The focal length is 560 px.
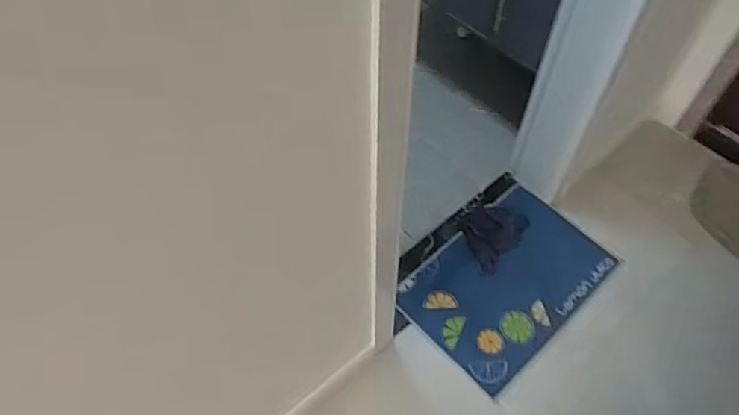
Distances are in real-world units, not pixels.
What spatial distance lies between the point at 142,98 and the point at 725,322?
5.491ft

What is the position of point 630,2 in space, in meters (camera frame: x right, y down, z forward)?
(0.578, -0.454, 1.234)

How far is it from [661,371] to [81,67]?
62.58 inches

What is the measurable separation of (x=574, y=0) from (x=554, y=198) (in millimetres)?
668

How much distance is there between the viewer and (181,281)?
124.1 centimetres

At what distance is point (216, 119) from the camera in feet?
4.401

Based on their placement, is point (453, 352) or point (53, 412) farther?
point (453, 352)

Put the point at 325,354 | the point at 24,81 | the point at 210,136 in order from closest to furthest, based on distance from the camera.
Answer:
the point at 24,81 < the point at 210,136 < the point at 325,354

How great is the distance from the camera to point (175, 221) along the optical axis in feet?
4.034

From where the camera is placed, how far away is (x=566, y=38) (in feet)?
4.672

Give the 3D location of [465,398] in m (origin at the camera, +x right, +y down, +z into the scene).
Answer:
(0.257, 0.513, 1.493)

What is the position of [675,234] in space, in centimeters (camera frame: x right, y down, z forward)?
(95.9, 8.5, 174.8)

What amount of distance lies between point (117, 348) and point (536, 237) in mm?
1219

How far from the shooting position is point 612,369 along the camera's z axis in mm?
1541

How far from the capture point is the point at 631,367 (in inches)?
60.83

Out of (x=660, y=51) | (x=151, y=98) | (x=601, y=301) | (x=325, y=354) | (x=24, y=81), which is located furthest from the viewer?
(x=660, y=51)

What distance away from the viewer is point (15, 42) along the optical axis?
0.936 metres

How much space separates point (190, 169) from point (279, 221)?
276 millimetres

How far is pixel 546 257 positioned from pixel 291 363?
2.758 feet

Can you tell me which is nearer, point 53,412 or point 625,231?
point 53,412

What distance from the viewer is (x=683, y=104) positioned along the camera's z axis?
2.049 metres

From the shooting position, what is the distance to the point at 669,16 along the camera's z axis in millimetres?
1849

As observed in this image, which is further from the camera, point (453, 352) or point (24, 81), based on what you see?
point (453, 352)
